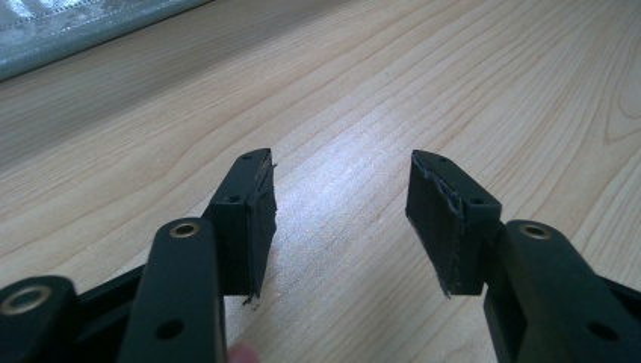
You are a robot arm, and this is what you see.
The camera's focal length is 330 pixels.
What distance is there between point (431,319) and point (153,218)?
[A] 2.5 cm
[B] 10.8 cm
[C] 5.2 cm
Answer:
[B] 10.8 cm
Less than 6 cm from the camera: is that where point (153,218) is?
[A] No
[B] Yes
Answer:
[A] No
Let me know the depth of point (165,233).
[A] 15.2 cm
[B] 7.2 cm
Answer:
[B] 7.2 cm
